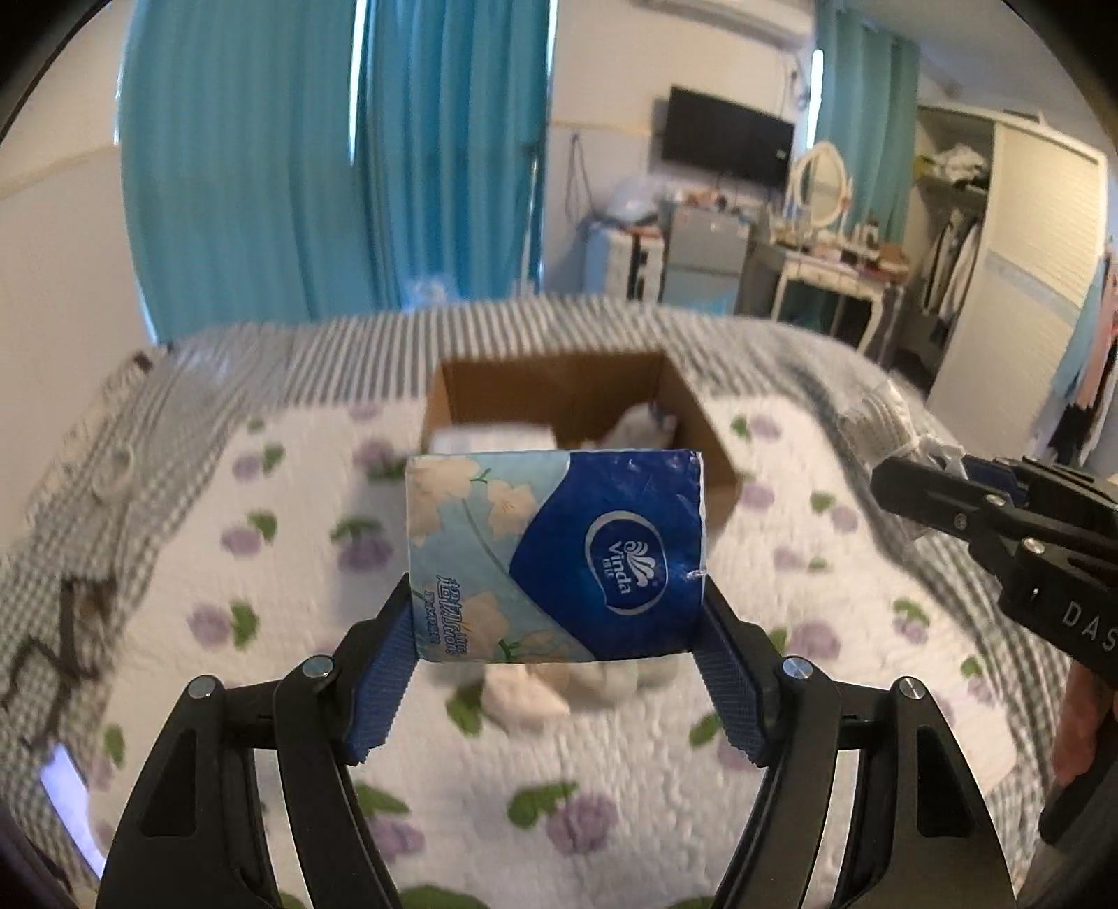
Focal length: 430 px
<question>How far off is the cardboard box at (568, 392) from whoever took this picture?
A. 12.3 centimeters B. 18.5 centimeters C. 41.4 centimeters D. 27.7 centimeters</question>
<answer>C. 41.4 centimeters</answer>
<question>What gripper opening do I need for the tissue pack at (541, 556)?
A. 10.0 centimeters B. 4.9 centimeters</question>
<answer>B. 4.9 centimeters</answer>
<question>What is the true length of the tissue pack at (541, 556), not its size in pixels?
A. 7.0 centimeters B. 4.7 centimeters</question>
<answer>A. 7.0 centimeters</answer>
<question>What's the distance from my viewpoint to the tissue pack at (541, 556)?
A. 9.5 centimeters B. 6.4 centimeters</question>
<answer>A. 9.5 centimeters</answer>
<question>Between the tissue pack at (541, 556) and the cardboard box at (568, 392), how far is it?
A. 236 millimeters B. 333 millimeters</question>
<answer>B. 333 millimeters</answer>
